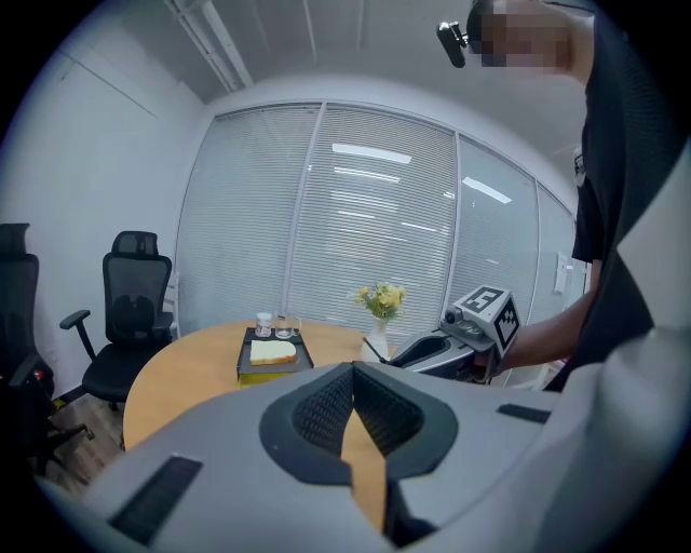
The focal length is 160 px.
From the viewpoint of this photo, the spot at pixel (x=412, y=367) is 17.1 cm away.
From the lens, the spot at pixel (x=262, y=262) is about 104.3 cm away.
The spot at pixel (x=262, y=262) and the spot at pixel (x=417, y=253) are 104.5 cm apart.
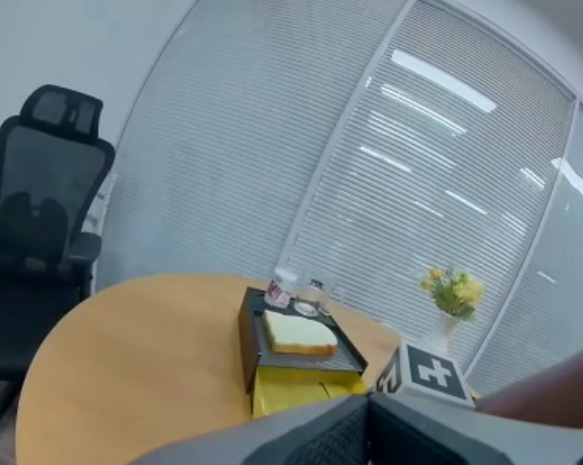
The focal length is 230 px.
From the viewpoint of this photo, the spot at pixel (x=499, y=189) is 83.1 cm away.
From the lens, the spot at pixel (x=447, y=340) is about 46.6 cm away.
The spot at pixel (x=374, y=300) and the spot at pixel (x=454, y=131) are 86.8 cm apart.
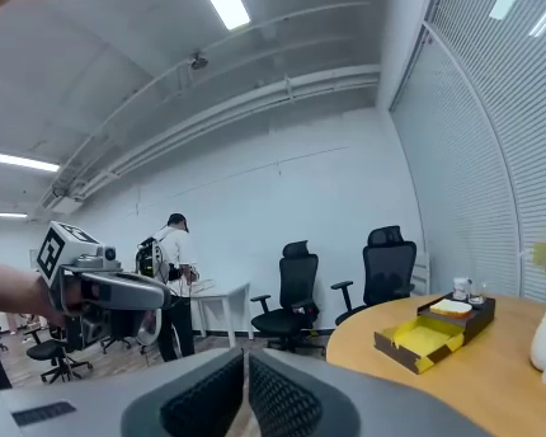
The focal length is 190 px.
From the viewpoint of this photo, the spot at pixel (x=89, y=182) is 268.3 cm away.
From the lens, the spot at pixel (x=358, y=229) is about 207.1 cm away.
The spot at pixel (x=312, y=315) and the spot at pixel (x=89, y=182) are 424.7 cm apart.
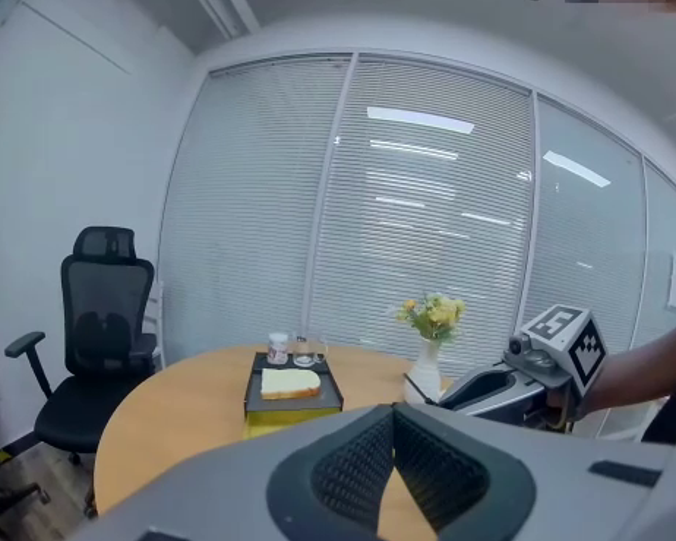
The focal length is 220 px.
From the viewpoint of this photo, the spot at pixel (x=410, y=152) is 101.2 cm away.
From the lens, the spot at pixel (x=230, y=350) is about 80.3 cm away.
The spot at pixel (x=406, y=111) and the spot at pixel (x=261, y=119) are 83.8 cm apart.
